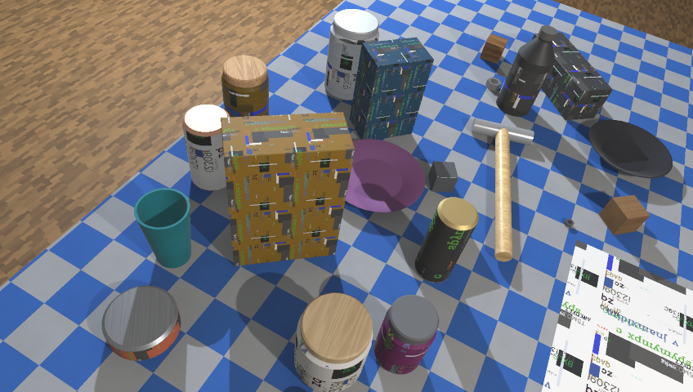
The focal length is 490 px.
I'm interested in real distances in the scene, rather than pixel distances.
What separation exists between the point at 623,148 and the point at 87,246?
942 millimetres

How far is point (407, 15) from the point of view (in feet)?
3.87

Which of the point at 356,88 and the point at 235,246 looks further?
the point at 356,88

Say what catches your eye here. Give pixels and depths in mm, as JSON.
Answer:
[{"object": "box", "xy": [389, 87], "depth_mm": 794}, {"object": "block", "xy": [494, 48], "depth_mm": 1070}, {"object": "hammer", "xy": [502, 179], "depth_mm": 820}]

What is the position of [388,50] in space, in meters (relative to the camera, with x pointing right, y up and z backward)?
(0.067, 0.232, -0.782)

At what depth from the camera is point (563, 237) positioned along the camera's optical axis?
78.7 cm

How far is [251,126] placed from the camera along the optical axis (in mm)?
552

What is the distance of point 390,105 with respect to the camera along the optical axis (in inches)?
32.53

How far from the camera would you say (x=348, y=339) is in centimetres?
52.6

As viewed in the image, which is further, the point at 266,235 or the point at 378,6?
the point at 378,6

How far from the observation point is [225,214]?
734 millimetres

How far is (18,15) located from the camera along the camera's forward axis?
7.523 feet

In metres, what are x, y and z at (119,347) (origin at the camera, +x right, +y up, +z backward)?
(-0.257, -0.172, -0.556)

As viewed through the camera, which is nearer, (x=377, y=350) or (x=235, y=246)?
(x=377, y=350)

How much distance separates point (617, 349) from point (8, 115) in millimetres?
2118

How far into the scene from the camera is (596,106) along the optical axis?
0.98m

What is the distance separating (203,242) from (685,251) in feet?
2.50

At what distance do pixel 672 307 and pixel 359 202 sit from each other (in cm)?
48.7
